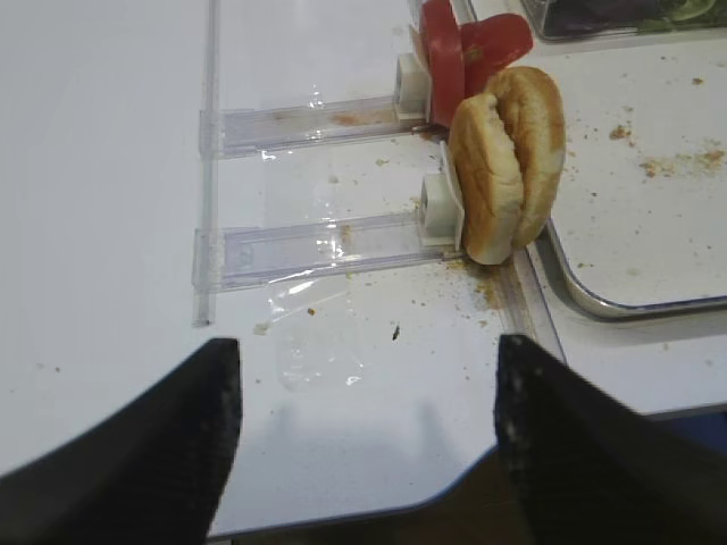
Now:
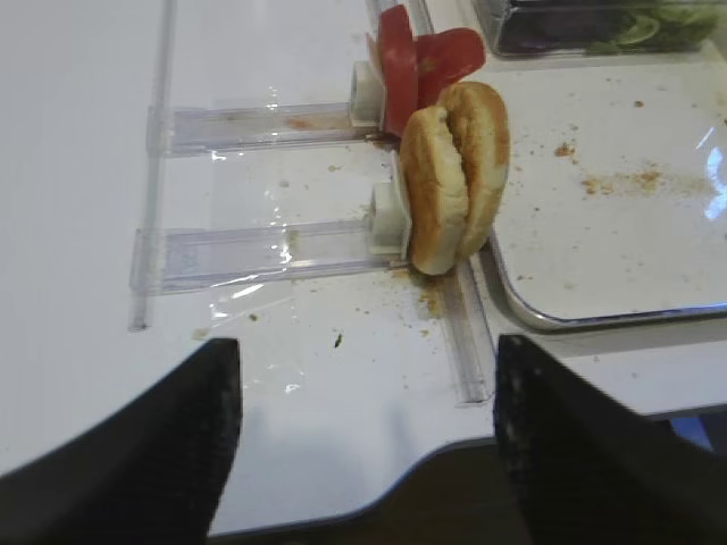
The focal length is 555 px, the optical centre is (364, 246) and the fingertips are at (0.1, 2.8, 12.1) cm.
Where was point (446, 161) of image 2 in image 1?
[499, 149]
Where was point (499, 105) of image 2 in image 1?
[552, 88]
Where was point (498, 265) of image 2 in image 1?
[557, 252]
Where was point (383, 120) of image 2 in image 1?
[429, 112]
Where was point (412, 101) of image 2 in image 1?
[460, 90]
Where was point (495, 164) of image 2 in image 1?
[550, 148]
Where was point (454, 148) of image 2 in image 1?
[506, 135]
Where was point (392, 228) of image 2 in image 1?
[444, 219]
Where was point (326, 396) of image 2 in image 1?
[386, 388]
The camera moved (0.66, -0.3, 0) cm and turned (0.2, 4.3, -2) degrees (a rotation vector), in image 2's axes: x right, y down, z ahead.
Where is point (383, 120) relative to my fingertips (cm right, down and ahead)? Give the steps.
Match in image 1: (429, 112)
Lens distortion: small
Corrected for the turn = (429, 112) rotated by (-0.2, -4.3, 2) degrees = (392, 116)
Shift in x = 392 - 383 = 9 px, too small to triangulate
Depth by eye ≈ 35.8 cm
Right of the camera = (x - centre x) · depth / focal length = (383 - 364) · 35.8 / 555 = 1.2 cm
Down from the camera = (y - centre y) · depth / focal length = (120 - 246) · 35.8 / 555 = -8.1 cm
From the fingertips = (right, down, depth) - fingertips = (1.2, -8.1, 35.8) - (0.1, 2.8, 12.1) = (1.1, -10.9, 23.7) cm
If I closed now, would that point be between the fingertips? no
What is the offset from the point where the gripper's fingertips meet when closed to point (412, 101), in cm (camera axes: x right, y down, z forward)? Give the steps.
Match in image 1: (460, 90)
Lens distortion: small
Corrected for the turn = (460, 90) rotated by (-0.2, -4.3, 2) degrees = (423, 96)
Shift in x = 423 - 412 = 11 px
Pixels from centre = 423 - 364 = 59 px
Depth = (focal length · move right - pixels from centre · move ahead) / shift = (555 · 0.66 - 59 · 0) / 11 = (366.3 - 0) / 11 = 366.3 / 11 = 33.3 cm
Right of the camera = (x - centre x) · depth / focal length = (412 - 364) · 33.3 / 555 = 2.9 cm
Down from the camera = (y - centre y) · depth / focal length = (101 - 246) · 33.3 / 555 = -8.7 cm
From the fingertips = (right, down, depth) - fingertips = (2.9, -8.7, 33.3) - (0.1, 2.8, 12.1) = (2.8, -11.5, 21.2) cm
If I closed now, would that point be between the fingertips? no
